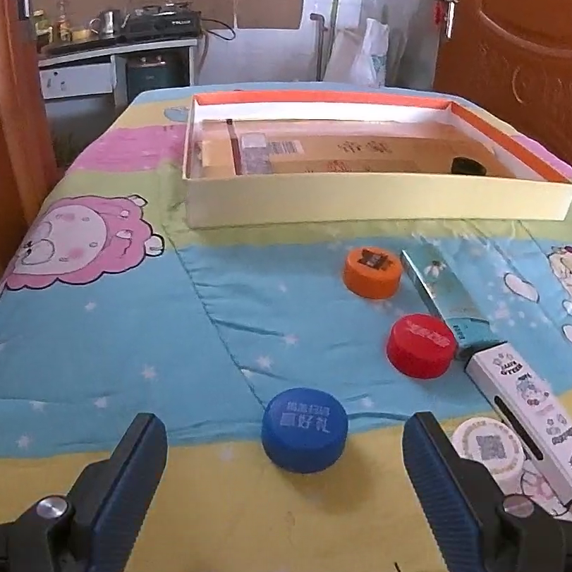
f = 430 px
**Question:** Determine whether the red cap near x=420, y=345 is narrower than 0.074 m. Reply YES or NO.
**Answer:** YES

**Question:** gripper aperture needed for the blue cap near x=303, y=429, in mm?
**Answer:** Close to 29 mm.

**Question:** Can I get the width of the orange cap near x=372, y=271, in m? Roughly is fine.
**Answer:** 0.03 m

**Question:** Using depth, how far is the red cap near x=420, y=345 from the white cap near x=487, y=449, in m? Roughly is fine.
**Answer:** That's roughly 0.05 m.

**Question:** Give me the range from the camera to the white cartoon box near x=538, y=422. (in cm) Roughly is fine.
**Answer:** Approximately 15 cm.

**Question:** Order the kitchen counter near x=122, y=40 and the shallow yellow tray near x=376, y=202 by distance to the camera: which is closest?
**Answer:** Going with the shallow yellow tray.

